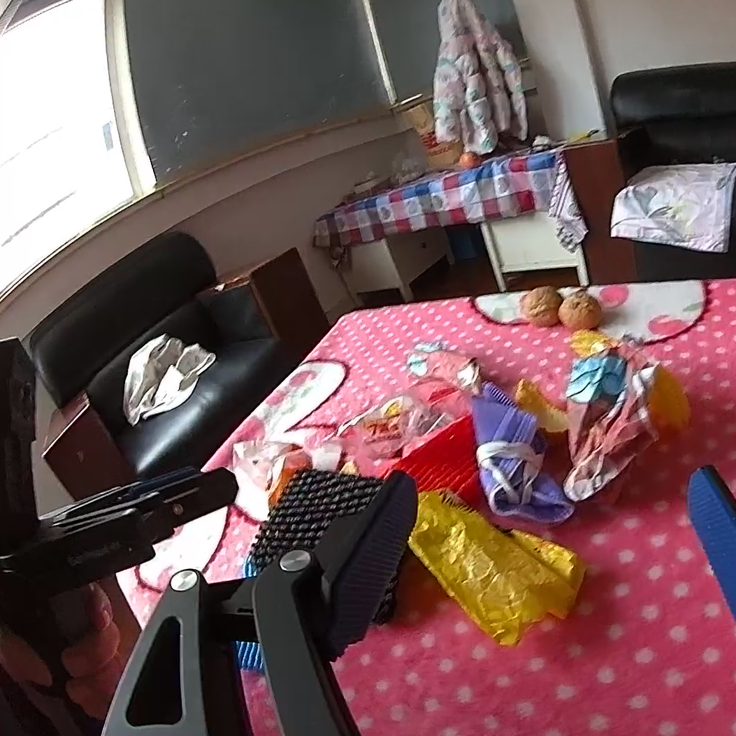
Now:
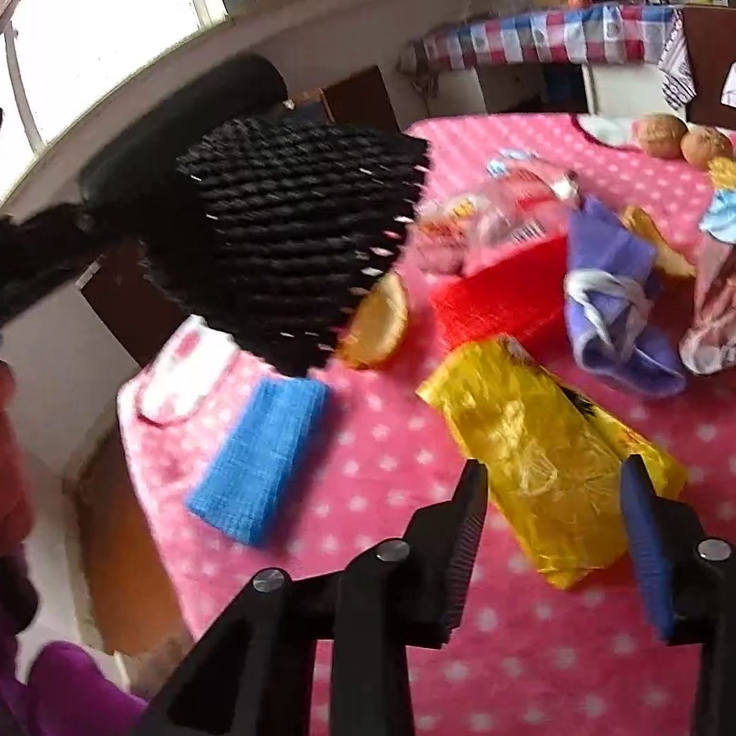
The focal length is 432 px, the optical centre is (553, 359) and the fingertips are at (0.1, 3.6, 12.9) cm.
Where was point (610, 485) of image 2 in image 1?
[531, 570]
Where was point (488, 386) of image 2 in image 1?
[436, 517]
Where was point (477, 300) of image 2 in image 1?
[415, 470]
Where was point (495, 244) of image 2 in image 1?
[421, 433]
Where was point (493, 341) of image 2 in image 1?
[435, 492]
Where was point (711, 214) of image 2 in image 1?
[571, 382]
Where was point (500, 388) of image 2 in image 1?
[444, 519]
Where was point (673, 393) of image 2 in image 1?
[566, 517]
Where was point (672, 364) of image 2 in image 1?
[560, 497]
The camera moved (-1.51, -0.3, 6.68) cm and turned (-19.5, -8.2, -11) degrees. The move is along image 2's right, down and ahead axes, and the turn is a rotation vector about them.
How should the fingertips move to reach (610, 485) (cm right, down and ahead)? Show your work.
In image 1: (531, 570)
Lens distortion: too large to triangulate
Depth by eye ≈ 12.3 cm
Right of the camera = (x - centre x) · depth / focal length = (610 - 553) · 12.3 / 432 = 1.6 cm
Down from the camera = (y - centre y) · depth / focal length = (485 - 359) · 12.3 / 432 = 3.6 cm
Offset = (right, down, depth) - fingertips = (1.6, 3.6, 12.3) - (0.1, 3.6, 12.9) = (1.5, 0.0, -0.6) cm
Between the fingers? yes
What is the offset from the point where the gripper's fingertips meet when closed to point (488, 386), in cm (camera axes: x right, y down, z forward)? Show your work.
In image 1: (436, 517)
Lens distortion: too large to triangulate
Depth by eye ≈ 13.8 cm
Right of the camera = (x - centre x) · depth / focal length = (488 - 553) · 13.8 / 432 = -2.1 cm
Down from the camera = (y - centre y) · depth / focal length = (386 - 359) · 13.8 / 432 = 0.9 cm
Offset = (right, down, depth) - fingertips = (-2.1, 0.9, 13.8) - (0.1, 3.6, 12.9) = (-2.2, -2.7, 0.9) cm
Between the fingers? no
